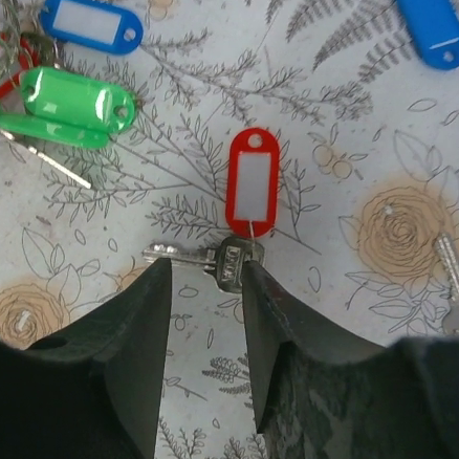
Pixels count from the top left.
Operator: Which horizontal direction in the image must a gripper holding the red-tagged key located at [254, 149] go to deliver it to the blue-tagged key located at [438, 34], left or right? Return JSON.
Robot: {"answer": "right"}
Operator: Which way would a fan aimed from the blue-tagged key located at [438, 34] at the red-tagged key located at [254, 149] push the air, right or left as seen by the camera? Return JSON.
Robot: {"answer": "left"}
